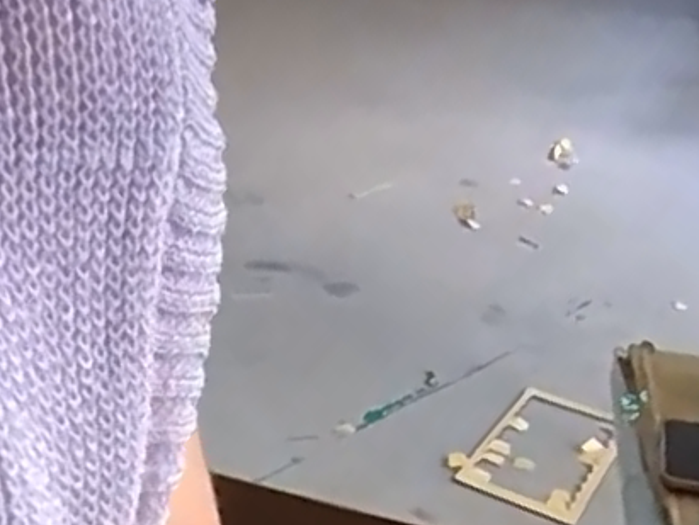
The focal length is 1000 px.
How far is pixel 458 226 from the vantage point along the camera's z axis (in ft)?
8.002

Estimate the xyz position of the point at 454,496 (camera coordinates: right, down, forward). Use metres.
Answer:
(0.172, 0.382, 1.588)

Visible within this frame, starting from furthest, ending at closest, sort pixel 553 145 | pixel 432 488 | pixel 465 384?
pixel 553 145 > pixel 465 384 > pixel 432 488

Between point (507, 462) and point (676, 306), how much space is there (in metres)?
0.691

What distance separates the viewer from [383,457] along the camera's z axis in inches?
65.60

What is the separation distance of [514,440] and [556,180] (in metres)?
1.027

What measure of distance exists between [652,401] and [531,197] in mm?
1843

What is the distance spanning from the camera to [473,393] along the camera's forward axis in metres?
1.815

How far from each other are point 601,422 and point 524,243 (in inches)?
26.97

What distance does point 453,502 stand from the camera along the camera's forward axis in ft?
5.171

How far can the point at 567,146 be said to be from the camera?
2.647 meters

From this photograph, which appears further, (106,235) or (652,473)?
(652,473)

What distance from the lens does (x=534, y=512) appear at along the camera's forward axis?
154.8cm

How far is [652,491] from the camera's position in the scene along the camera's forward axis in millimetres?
643

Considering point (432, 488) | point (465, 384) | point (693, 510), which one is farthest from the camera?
point (465, 384)

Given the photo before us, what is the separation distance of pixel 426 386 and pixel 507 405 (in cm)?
15.5

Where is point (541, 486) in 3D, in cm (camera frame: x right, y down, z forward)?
(31.3, 36.5, 158.6)

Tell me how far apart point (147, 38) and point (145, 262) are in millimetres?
42

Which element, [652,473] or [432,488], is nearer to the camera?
[652,473]

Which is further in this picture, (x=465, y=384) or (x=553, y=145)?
(x=553, y=145)

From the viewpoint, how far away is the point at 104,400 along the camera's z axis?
187mm

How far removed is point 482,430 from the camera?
1702 mm

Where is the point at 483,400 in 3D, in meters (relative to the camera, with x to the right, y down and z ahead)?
(0.247, 0.253, 1.802)
